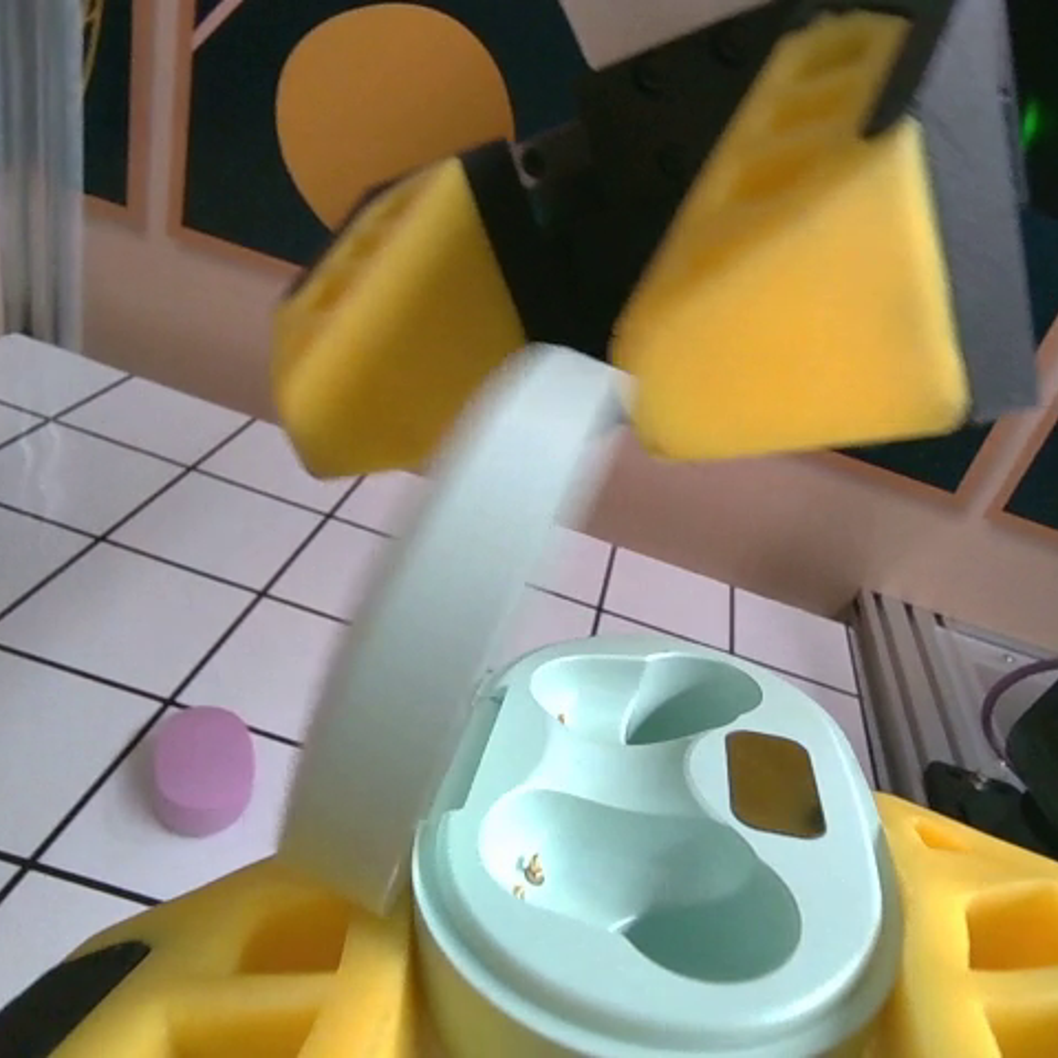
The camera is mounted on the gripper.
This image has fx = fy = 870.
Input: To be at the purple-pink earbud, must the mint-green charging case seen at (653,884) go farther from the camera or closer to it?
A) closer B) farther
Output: B
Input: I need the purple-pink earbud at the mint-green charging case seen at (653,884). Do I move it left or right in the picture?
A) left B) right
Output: B
